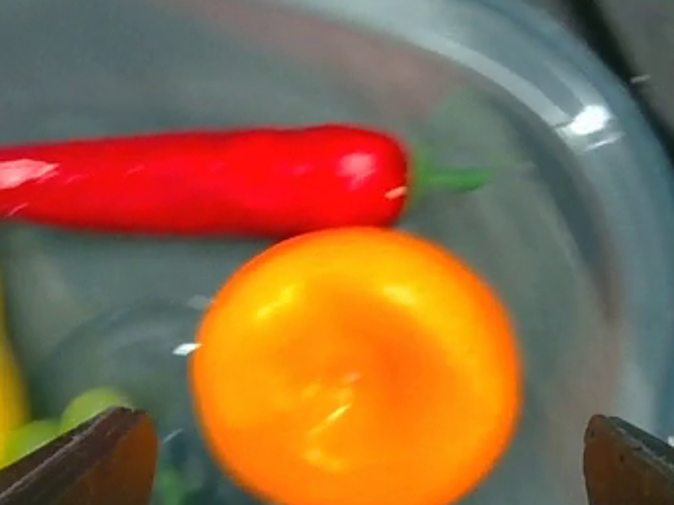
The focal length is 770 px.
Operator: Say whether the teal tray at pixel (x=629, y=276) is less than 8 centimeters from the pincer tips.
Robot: no
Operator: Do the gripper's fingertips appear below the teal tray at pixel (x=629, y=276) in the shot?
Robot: Yes.
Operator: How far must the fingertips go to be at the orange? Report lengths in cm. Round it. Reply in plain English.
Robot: Approximately 4 centimeters.
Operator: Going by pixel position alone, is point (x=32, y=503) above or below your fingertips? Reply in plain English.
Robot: Point (x=32, y=503) appears below the fingertips in the camera image.
